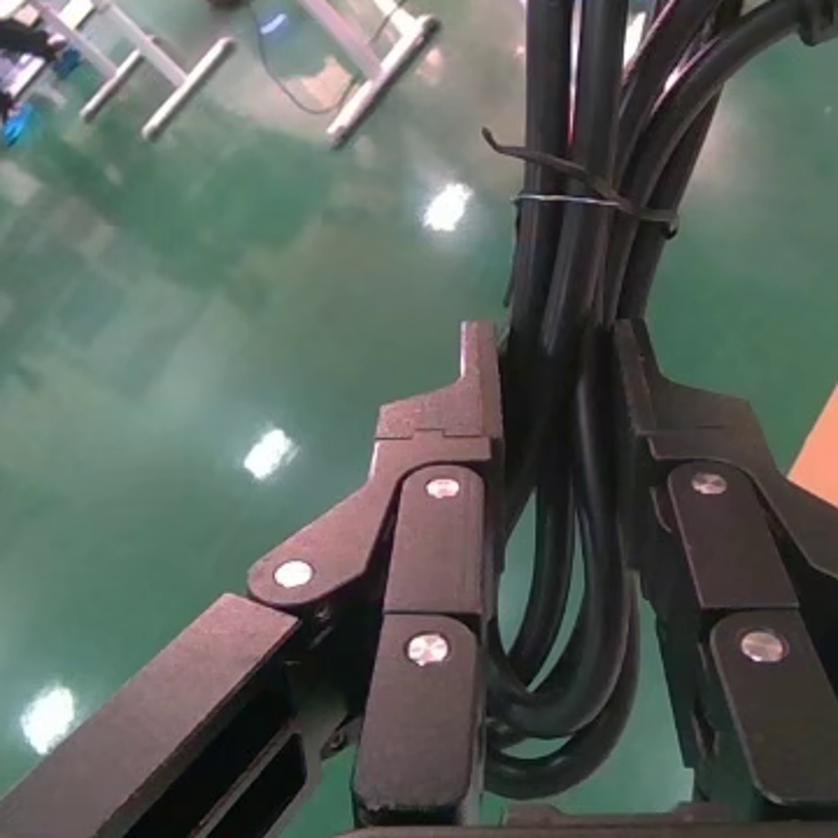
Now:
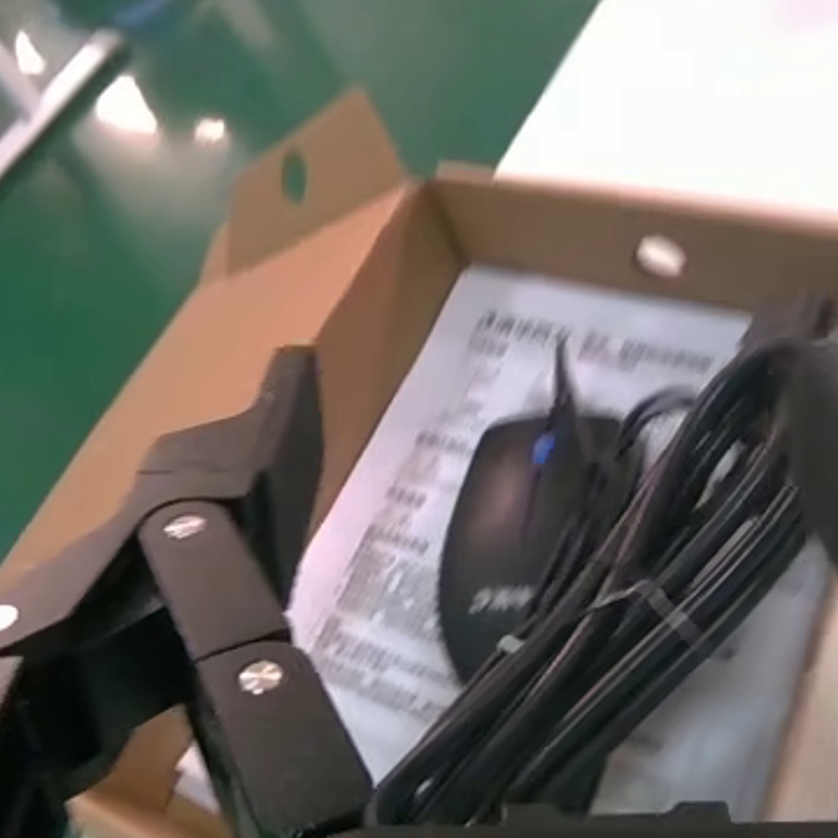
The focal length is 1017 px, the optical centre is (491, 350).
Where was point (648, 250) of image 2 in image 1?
out of view
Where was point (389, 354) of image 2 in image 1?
out of view
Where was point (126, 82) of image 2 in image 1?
hidden
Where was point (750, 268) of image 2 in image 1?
out of view
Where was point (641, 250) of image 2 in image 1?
out of view
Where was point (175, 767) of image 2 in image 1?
out of view
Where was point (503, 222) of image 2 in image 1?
out of view
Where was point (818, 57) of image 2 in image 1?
out of view
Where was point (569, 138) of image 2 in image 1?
out of view
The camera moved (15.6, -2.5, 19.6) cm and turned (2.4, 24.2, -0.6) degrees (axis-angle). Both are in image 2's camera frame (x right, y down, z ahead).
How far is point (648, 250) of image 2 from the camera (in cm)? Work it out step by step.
Same point in image 1: out of view, so can't triangulate
Estimated depth ~ 35.8 cm
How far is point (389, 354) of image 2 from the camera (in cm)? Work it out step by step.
Same point in image 1: out of view, so can't triangulate
Estimated depth ~ 38.4 cm
